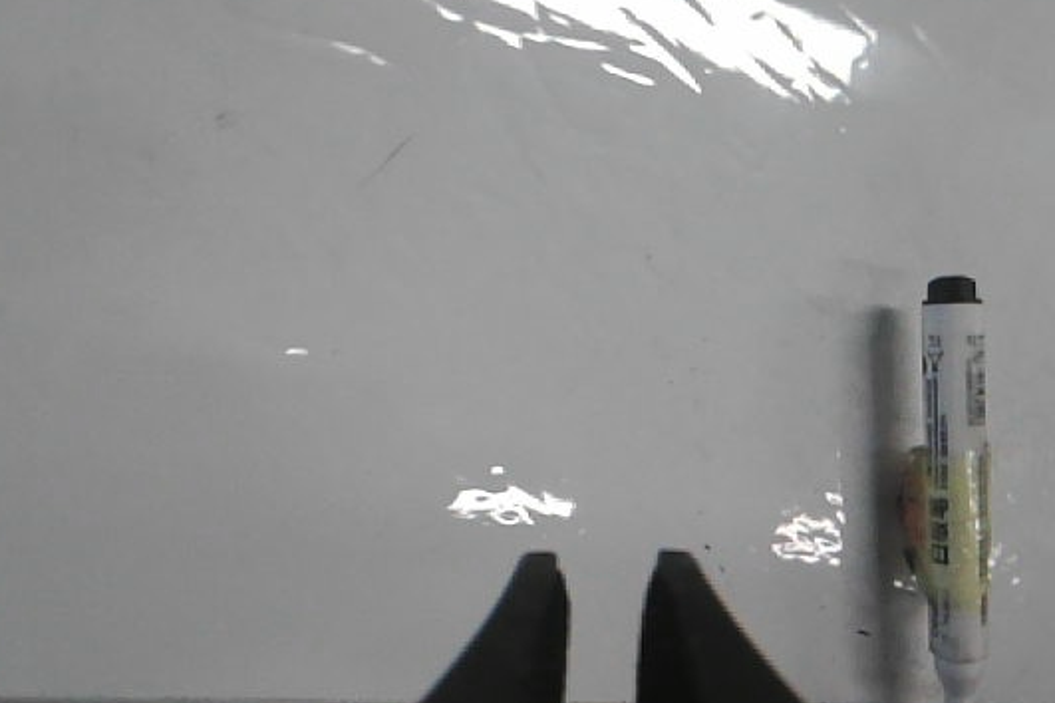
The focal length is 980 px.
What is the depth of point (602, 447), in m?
0.248
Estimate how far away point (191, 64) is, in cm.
21.4
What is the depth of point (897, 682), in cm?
27.9
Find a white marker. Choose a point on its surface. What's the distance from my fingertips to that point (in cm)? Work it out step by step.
Where the fingertips would meet: pixel (607, 622), depth ~ 11.6 cm
White marker: pixel (952, 562), depth ~ 26.9 cm
Forward = object depth - fingertip depth = 26.9 - 11.6 = 15.3 cm
Right of the fingertips ~ 9.4 cm
Down from the fingertips ~ 2.7 cm
Distance = sqrt(forward**2 + right**2 + down**2) = sqrt(15.3**2 + 9.4**2 + 2.7**2) = 18.2 cm
